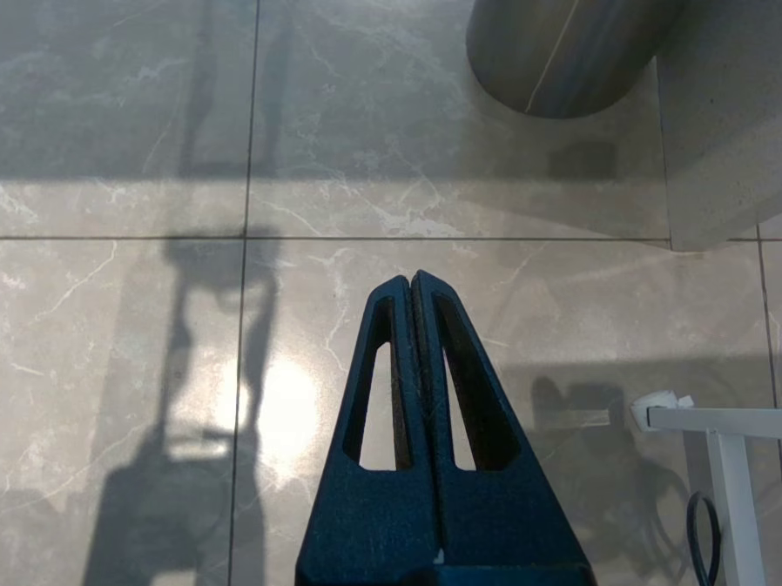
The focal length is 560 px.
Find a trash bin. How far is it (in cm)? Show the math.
Location: (559, 50)
Edge pixels: (469, 59), (650, 59)
Apparent size = 650 - 469 = 181 px
Actual size ~ 19.5 cm
Depth = focal length * actual size / apparent size = 560 * 19.5 / 181 = 60.3 cm
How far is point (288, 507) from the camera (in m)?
0.607
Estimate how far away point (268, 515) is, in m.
0.606
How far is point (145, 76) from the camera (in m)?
0.694
